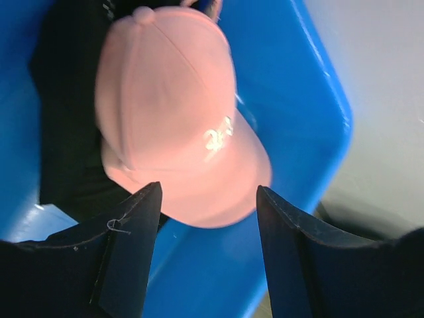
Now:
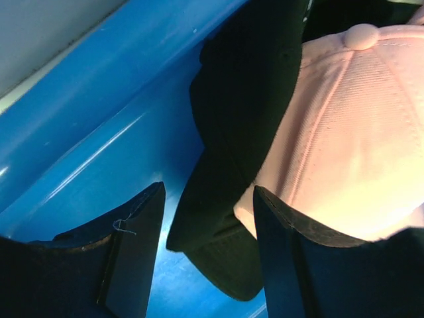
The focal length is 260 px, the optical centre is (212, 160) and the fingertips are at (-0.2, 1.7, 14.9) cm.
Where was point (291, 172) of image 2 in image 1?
[124, 123]
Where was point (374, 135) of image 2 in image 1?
[168, 78]
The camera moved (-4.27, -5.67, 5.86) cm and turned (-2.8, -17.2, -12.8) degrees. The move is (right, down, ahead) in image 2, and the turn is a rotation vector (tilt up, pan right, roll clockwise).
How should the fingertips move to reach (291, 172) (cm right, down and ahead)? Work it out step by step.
Match in image 1: (124, 123)
Lens distortion: small
With the camera's turn undone = (124, 123) rotated by (2.8, 17.2, 12.8) degrees = (215, 103)
Disparity in x = 215 - 291 = -76 px
Pixels from centre = 215 - 212 = 3 px
Depth = (focal length * move right - pixels from centre * move ahead) / disparity = (260 * (-4.27) - 3 * 5.86) / (-76) = (-1110.2 - 17.58) / (-76) = -1127.78 / (-76) = 14.8 cm
Right of the camera = (x - centre x) * depth / focal length = (291 - 212) * 14.8 / 260 = 4.5 cm
Down from the camera = (y - centre y) * depth / focal length = (172 - 160) * 14.8 / 260 = 0.7 cm
From the fingertips = (right, down, depth) - fingertips = (4.5, 0.7, 14.8) - (-0.2, 1.7, 14.9) = (4.7, -1.0, -0.1) cm
If I closed now, would that point be between the fingertips? maybe
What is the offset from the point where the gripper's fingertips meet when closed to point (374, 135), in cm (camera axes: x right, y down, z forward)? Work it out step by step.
Match in image 1: (168, 78)
Lens distortion: small
With the camera's turn undone = (168, 78) rotated by (2.8, 17.2, 12.8) degrees = (267, 64)
Disparity in x = 267 - 374 = -107 px
Pixels from centre = 267 - 212 = 55 px
Depth = (focal length * move right - pixels from centre * move ahead) / disparity = (260 * (-4.27) - 55 * 5.86) / (-107) = (-1110.2 - 322.3) / (-107) = -1432.5 / (-107) = 13.4 cm
Right of the camera: about 8.5 cm
Down from the camera: about -1.3 cm
From the fingertips = (right, down, depth) - fingertips = (8.5, -1.3, 13.4) - (-0.2, 1.7, 14.9) = (8.7, -3.0, -1.5) cm
If I closed now, would that point be between the fingertips? no
